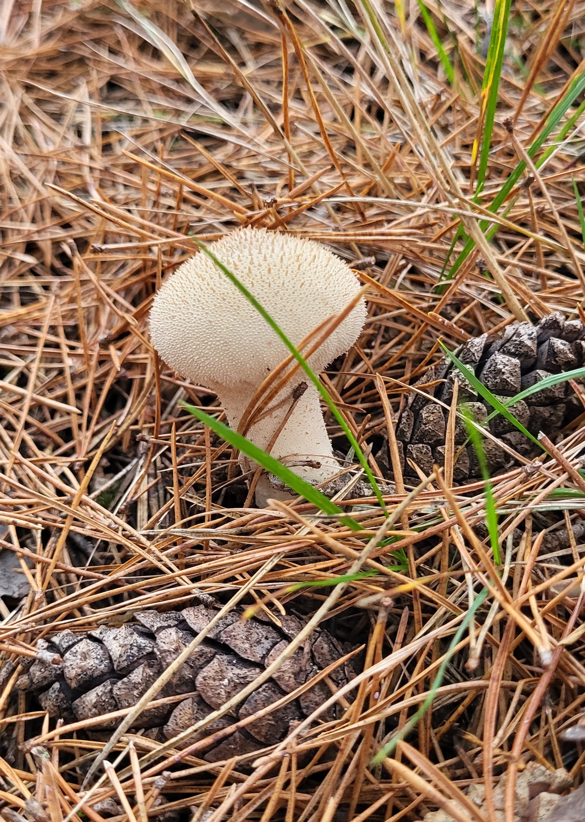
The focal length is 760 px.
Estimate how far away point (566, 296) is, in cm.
19.7
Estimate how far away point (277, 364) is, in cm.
16.4
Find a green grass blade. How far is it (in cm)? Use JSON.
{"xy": [304, 366], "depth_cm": 13.6}
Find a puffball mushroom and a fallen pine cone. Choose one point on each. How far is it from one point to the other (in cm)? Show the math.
Puffball mushroom: at (251, 343), depth ≈ 15.9 cm
Fallen pine cone: at (204, 673), depth ≈ 14.3 cm
Gap across the image ≈ 6.4 cm
Depth gap = 15.9 - 14.3 = 1.6 cm
Distance = sqrt(gap across the image^2 + depth gap^2) = sqrt(6.4^2 + 1.6^2) = 6.6 cm
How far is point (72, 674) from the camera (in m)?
0.146
